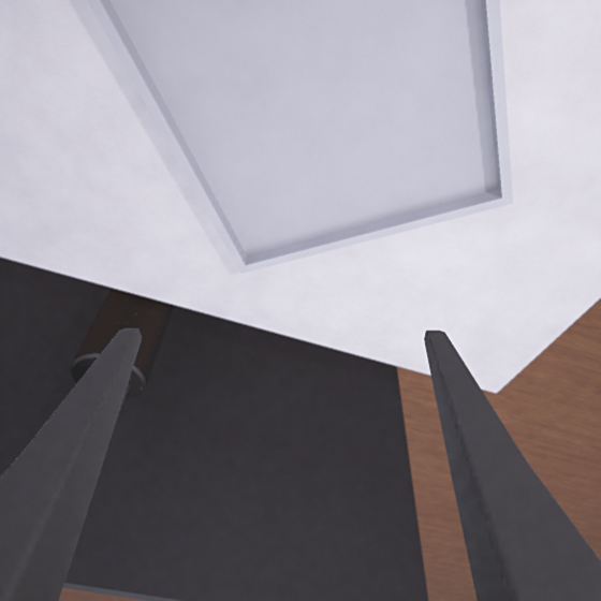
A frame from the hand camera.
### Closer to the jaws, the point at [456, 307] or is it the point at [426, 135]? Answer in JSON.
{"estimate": "point at [426, 135]"}

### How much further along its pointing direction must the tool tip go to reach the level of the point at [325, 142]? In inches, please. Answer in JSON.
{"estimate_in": 10}

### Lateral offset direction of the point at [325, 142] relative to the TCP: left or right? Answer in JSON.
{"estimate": "right"}

